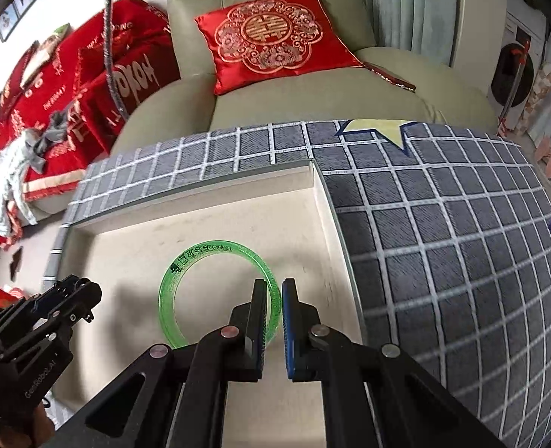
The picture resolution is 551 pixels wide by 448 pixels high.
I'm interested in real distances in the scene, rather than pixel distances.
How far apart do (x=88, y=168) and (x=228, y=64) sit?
1.463ft

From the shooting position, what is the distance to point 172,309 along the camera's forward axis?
0.129 meters

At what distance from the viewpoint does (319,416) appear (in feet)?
0.372

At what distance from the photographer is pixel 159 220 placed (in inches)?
8.32

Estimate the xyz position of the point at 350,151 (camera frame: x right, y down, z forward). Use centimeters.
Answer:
(7.9, -7.6, 22.5)

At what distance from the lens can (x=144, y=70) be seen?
69.9 cm

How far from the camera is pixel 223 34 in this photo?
49.9cm

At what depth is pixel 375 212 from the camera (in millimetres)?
185

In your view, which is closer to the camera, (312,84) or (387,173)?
(387,173)

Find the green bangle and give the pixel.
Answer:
[216,248]

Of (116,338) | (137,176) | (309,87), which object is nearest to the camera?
(116,338)

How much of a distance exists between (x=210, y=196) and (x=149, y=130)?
352 mm

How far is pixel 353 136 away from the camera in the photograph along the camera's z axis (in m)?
0.235

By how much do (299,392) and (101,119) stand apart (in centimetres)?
81.2

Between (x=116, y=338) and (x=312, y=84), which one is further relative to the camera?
(x=312, y=84)

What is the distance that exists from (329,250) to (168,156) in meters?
0.230

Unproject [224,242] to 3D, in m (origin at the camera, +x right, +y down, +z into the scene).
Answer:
(-0.030, 0.011, 0.136)

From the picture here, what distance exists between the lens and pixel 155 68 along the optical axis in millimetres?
768
